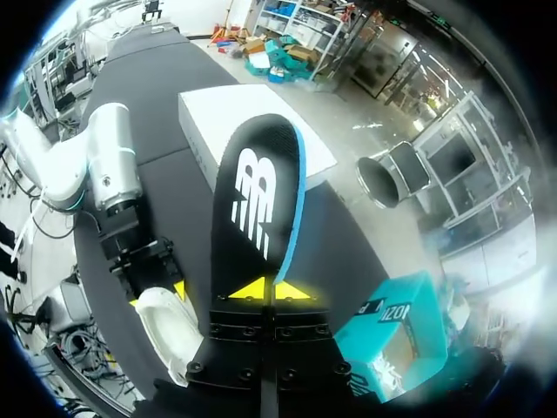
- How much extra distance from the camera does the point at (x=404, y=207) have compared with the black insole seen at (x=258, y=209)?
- 177.0 cm
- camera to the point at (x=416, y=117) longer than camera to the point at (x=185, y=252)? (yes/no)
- yes
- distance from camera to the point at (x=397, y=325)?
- 22.8 cm
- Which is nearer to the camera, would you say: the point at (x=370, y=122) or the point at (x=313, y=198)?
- the point at (x=313, y=198)
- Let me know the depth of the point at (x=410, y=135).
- 324.1 cm
